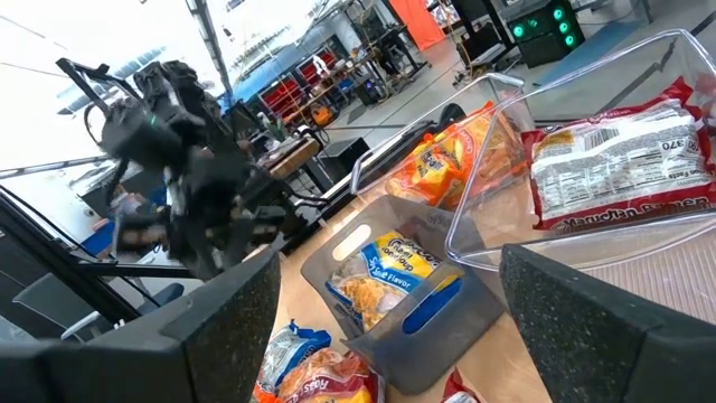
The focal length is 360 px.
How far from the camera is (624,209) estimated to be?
0.876 feet

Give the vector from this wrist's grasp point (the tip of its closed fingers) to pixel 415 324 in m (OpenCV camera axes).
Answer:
(0.032, 0.072, 0.155)

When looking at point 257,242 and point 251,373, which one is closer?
point 251,373

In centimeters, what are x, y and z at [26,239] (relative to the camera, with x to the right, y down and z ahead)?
(-63.2, 7.5, 68.2)

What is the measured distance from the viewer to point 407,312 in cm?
25.8

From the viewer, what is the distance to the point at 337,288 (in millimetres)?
415

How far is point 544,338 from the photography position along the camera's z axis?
0.085 m

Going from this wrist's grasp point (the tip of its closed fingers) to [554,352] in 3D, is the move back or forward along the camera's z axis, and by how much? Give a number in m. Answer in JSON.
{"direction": "back", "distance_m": 0.028}

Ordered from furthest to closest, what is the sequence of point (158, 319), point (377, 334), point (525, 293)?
point (377, 334) > point (525, 293) > point (158, 319)

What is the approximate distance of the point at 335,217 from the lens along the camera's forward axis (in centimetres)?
82.5

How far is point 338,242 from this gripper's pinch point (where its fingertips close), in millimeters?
339

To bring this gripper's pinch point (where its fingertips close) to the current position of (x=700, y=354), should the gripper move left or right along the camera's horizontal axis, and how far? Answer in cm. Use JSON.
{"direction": "right", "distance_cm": 3.9}

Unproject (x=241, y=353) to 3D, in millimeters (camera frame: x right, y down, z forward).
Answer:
(-25, 32, 76)

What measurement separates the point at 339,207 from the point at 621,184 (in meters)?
0.628

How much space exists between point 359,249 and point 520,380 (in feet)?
0.759

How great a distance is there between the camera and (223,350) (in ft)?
0.223

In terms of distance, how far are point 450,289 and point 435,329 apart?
0.109ft

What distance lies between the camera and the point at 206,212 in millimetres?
394

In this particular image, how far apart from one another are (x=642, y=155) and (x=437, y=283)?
0.599ft

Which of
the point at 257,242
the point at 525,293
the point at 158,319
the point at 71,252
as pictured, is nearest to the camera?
the point at 158,319

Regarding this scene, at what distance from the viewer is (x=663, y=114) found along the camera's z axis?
10.94 inches

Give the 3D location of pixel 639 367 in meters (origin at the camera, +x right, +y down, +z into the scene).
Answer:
(0.048, 0.028, 0.060)

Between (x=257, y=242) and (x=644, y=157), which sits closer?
(x=644, y=157)

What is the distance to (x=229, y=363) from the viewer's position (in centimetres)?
7.1

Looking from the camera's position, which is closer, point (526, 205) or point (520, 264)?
point (520, 264)

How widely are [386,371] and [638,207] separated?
0.222 metres

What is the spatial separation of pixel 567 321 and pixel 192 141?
1.442ft
